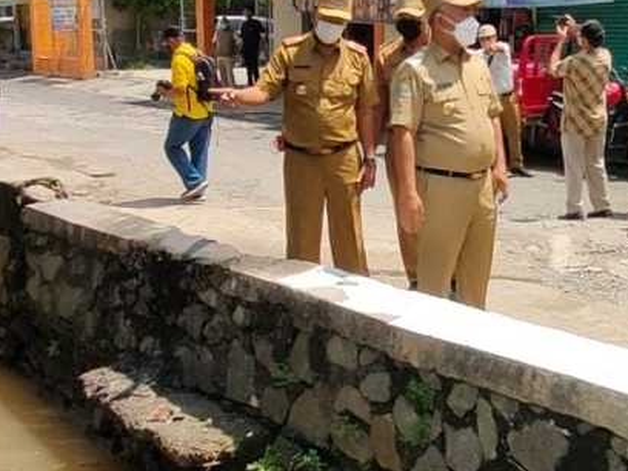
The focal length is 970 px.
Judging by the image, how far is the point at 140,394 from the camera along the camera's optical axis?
4.67m

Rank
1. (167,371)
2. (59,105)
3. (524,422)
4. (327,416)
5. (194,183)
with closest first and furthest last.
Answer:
1. (524,422)
2. (327,416)
3. (167,371)
4. (194,183)
5. (59,105)

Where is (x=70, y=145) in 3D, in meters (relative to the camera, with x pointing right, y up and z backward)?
(-3.30, 1.23, -13.35)

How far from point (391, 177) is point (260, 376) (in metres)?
1.08

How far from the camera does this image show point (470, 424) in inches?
125

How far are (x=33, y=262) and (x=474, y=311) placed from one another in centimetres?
378

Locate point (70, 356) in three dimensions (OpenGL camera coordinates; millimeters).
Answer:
(-1446, -717, -5893)

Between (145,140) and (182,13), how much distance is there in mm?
12954

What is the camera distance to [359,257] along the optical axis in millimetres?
5341

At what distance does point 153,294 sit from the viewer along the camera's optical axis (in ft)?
16.7

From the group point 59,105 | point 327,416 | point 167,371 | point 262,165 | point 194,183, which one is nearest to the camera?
point 327,416

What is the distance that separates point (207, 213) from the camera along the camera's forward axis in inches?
318

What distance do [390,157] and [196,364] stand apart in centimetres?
136

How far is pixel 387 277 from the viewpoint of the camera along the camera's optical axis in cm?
619

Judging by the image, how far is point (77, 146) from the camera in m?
13.2

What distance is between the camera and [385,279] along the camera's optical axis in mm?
6158

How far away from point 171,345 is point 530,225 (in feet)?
13.0

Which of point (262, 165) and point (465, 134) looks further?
point (262, 165)

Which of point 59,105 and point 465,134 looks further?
point 59,105

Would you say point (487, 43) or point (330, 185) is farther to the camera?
point (487, 43)

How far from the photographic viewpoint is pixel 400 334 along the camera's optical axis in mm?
3382

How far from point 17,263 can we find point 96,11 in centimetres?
2335

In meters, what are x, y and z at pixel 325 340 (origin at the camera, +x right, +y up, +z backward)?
(0.05, -0.41, -3.82)
